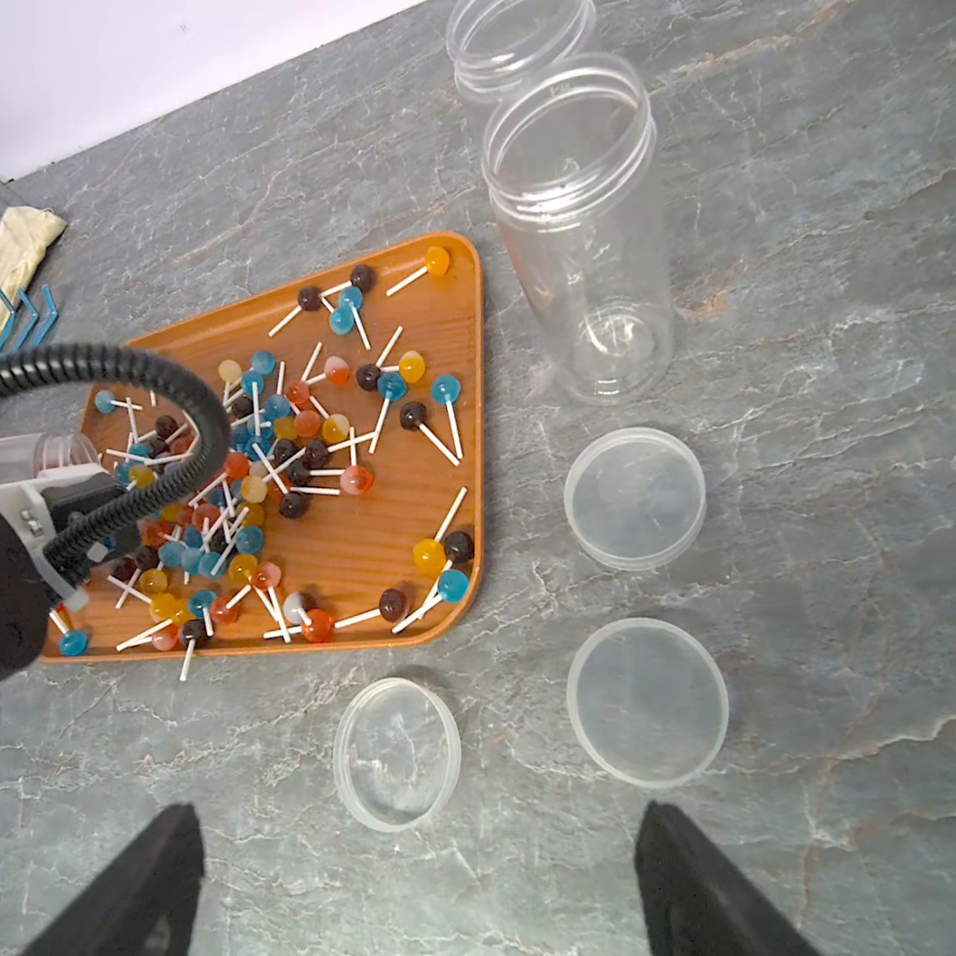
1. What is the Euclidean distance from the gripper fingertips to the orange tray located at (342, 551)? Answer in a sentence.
Right now, the orange tray located at (342, 551) is 0.213 m from the gripper tips.
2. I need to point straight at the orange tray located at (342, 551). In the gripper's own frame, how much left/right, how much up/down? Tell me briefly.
You'd move 0.039 m to the left and 0.065 m down.
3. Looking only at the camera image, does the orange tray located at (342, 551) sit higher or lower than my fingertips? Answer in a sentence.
The orange tray located at (342, 551) is higher in the camera image.
